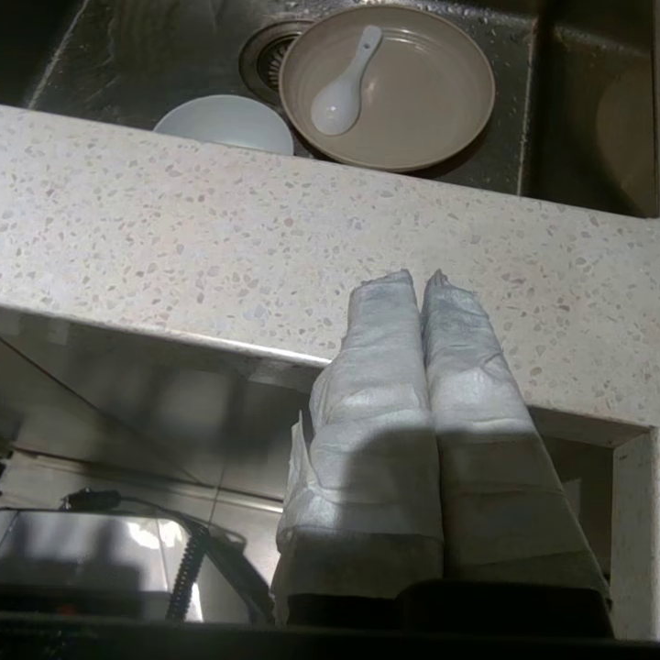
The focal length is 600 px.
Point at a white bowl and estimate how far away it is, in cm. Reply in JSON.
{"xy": [223, 117], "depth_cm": 53.4}
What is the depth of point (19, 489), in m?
1.051
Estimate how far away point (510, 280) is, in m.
0.270
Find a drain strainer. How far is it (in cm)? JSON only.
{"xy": [259, 60], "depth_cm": 61.1}
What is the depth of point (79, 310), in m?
0.257
